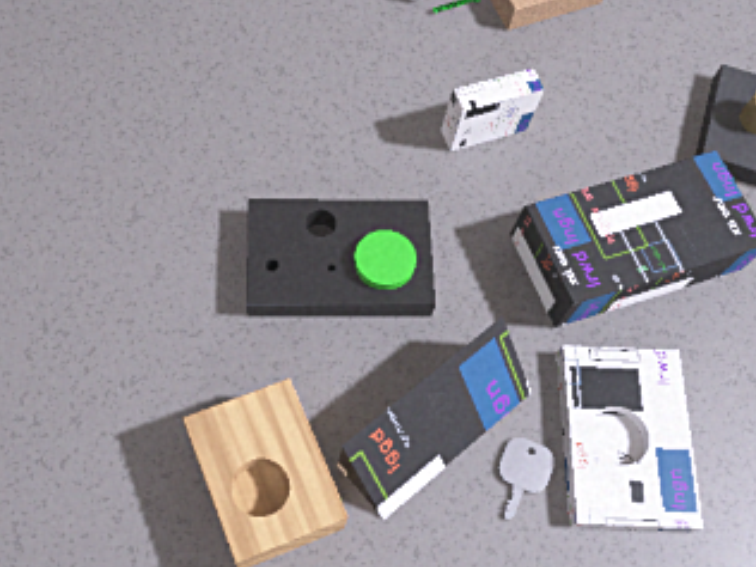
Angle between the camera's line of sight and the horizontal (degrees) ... 63
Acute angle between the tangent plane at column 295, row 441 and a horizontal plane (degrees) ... 0
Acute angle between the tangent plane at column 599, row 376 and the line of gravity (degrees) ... 90
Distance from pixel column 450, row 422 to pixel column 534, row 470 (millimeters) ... 52
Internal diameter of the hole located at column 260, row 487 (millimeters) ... 28
